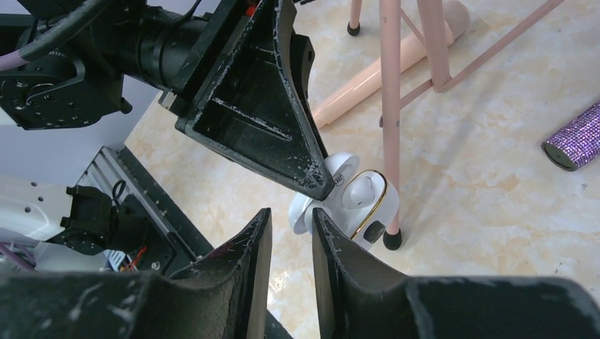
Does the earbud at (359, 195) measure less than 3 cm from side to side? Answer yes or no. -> yes
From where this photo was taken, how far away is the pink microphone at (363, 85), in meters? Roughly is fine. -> roughly 0.40 m
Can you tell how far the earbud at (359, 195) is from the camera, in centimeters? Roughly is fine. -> roughly 16 cm
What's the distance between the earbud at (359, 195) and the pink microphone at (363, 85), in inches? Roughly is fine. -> roughly 11 in
